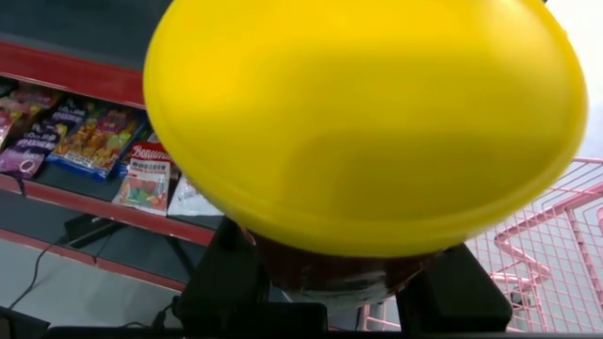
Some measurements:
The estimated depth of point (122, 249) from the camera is forty-one inches.
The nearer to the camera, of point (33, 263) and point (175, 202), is point (175, 202).
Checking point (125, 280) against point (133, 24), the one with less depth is point (133, 24).
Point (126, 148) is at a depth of thirty inches.
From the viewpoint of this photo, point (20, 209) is forty-three inches away.
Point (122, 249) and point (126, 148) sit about eighteen inches from each other.
